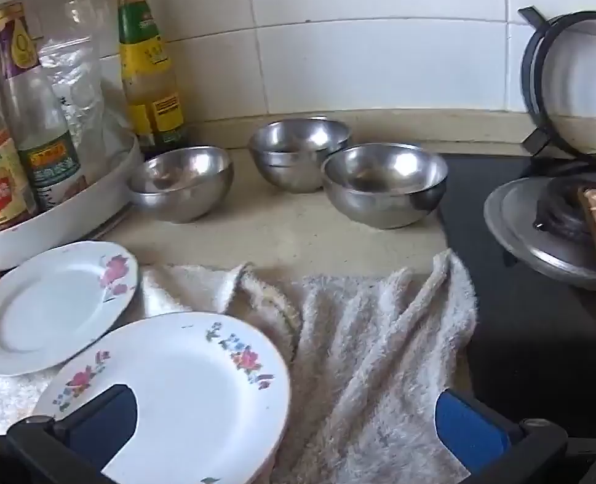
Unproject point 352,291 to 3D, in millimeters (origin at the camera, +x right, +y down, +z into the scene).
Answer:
(41, 37, 343)

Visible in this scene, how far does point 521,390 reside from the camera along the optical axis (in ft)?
0.796

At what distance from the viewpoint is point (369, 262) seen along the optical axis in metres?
0.379

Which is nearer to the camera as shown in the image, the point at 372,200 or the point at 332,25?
the point at 372,200

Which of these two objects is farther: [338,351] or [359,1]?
[359,1]

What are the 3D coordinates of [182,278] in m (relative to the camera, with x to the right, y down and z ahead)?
(-0.097, 0.030, 0.381)

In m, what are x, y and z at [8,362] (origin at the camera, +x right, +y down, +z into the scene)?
(-0.223, 0.088, 0.295)

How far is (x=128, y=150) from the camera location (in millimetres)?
535

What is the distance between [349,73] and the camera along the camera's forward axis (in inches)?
22.38

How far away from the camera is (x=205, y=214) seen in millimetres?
477

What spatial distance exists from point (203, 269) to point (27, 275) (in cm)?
18.3

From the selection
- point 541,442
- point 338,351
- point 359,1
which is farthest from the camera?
point 359,1

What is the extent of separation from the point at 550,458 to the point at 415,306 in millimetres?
237

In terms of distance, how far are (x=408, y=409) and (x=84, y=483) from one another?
219mm

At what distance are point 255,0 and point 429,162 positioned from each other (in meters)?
0.313

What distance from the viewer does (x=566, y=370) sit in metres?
0.248

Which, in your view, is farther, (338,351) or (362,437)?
(338,351)

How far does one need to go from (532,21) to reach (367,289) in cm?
41.4

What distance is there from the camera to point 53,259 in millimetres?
410

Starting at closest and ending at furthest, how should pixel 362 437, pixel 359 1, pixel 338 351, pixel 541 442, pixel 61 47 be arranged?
pixel 541 442 < pixel 362 437 < pixel 338 351 < pixel 61 47 < pixel 359 1

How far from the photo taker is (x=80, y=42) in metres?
0.442

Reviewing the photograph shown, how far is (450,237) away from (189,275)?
0.227m

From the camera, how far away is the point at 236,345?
11.28 inches
